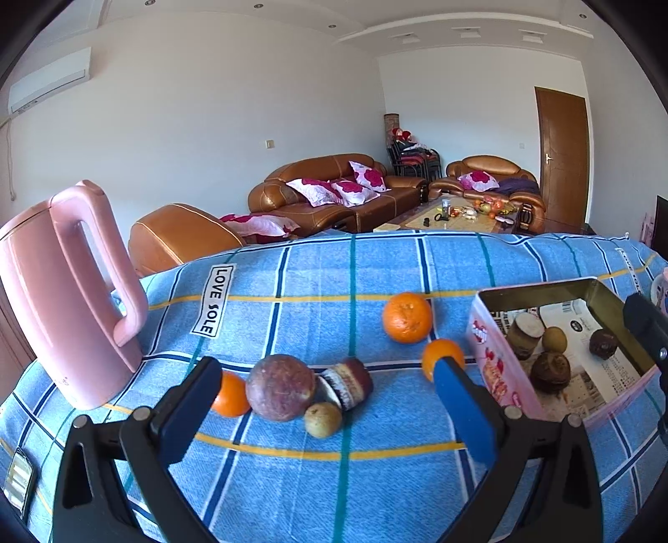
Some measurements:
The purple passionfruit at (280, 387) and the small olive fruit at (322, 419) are 34 millimetres apart.
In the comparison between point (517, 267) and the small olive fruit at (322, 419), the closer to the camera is the small olive fruit at (322, 419).
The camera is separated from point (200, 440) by 150 millimetres.
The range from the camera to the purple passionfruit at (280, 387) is 153 millimetres.
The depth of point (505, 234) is 289 millimetres.
